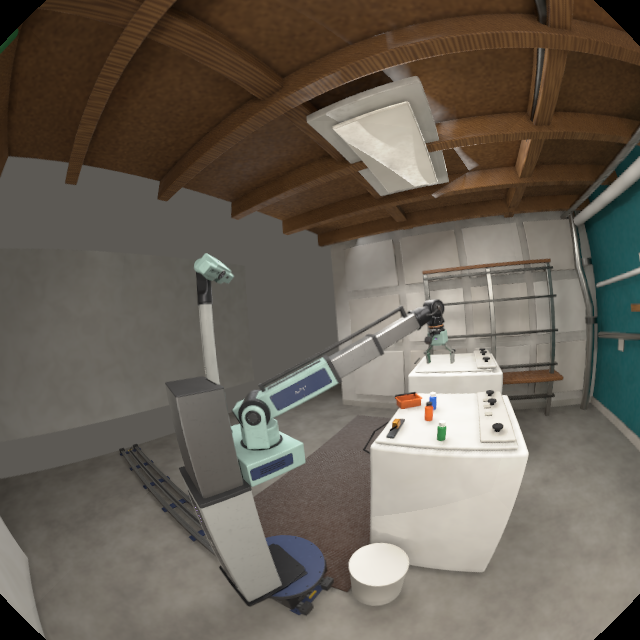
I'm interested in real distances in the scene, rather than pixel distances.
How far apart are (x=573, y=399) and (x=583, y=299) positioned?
1.320 metres

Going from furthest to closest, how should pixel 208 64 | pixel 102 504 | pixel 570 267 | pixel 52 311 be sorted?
pixel 52 311 > pixel 570 267 > pixel 102 504 > pixel 208 64

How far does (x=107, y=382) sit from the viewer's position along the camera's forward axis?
3140 mm

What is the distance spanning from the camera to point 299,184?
5.898 ft

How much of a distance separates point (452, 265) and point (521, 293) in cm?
99.2

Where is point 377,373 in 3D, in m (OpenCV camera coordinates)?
(0.830, 0.773, 3.546)

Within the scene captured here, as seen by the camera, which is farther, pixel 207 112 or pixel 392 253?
pixel 392 253

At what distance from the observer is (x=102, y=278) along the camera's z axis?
317.0 centimetres

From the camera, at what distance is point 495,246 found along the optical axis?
257.5cm

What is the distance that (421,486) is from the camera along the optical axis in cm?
87.8

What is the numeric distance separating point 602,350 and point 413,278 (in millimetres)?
2868

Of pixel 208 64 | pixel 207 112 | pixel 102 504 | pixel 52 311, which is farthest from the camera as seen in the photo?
pixel 52 311

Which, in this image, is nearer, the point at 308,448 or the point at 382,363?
the point at 308,448

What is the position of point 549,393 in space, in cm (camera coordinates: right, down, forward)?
(275.8, 88.3, 207.1)

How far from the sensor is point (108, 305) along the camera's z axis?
3.273 meters

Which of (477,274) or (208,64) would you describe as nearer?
(208,64)

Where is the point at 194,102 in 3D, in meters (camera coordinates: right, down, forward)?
(-0.684, -1.186, 0.899)

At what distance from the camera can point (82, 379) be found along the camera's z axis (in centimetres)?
274.8

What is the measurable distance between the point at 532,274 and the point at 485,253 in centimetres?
70.5

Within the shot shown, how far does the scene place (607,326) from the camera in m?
1.598

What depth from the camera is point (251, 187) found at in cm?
202.7

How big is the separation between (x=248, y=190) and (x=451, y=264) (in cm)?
254.5

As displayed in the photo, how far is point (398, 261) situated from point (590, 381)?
3168 millimetres
